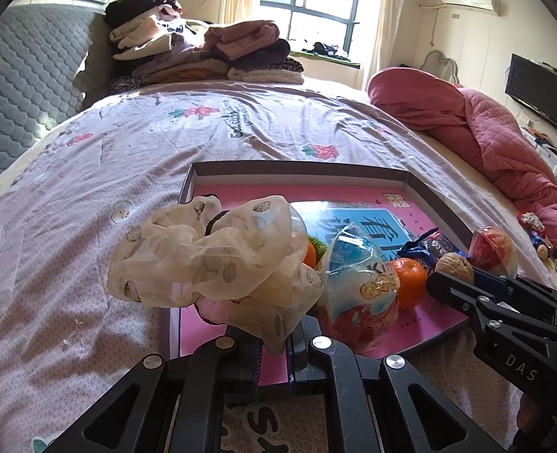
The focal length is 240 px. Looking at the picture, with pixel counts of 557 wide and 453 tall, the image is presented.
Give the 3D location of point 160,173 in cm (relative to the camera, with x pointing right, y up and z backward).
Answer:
(-14.5, 6.6, -25.8)

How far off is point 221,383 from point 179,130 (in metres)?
0.407

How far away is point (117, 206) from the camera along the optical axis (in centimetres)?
20.4

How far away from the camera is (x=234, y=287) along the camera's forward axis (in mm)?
77

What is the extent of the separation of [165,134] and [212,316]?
378mm

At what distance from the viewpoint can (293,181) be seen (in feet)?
0.905

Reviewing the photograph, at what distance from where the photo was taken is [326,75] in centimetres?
236.6

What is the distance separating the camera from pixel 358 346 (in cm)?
10.9

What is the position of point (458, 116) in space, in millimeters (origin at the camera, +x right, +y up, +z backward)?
(643, 399, -589)

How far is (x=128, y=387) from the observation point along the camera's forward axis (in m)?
0.048

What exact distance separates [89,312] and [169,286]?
0.113 metres

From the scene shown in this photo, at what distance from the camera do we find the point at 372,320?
105mm

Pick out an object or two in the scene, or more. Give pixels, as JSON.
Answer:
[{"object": "see-through hair scrunchie", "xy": [211, 256]}]

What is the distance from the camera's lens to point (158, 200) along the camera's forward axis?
0.225 metres

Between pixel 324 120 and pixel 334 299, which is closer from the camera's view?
pixel 334 299

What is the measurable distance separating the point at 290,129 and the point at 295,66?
86.5cm

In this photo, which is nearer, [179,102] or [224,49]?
[179,102]

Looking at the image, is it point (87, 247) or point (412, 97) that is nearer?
point (87, 247)
